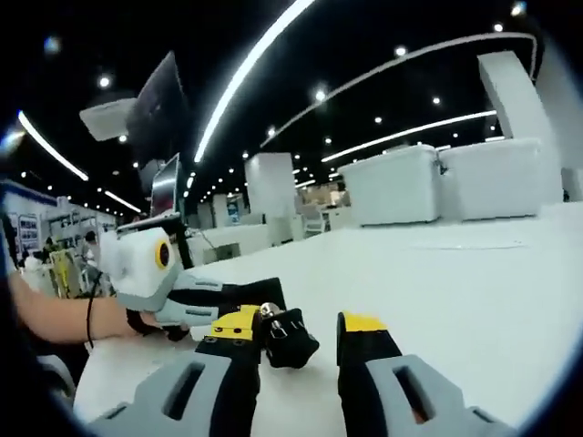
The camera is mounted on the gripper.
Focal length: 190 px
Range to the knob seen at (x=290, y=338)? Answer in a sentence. Seen from the camera, the knob seen at (x=290, y=338) lies at a depth of 10 centimeters.
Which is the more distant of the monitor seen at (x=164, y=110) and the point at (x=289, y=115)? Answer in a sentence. Between the monitor seen at (x=164, y=110) and the point at (x=289, y=115), the greater distance from the camera belongs to the point at (x=289, y=115).
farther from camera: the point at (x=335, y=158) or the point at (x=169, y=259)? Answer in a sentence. For the point at (x=335, y=158) versus the point at (x=169, y=259), the deeper object is the point at (x=335, y=158).
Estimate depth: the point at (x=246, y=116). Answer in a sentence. The photo places the point at (x=246, y=116) at a depth of 344 centimeters.
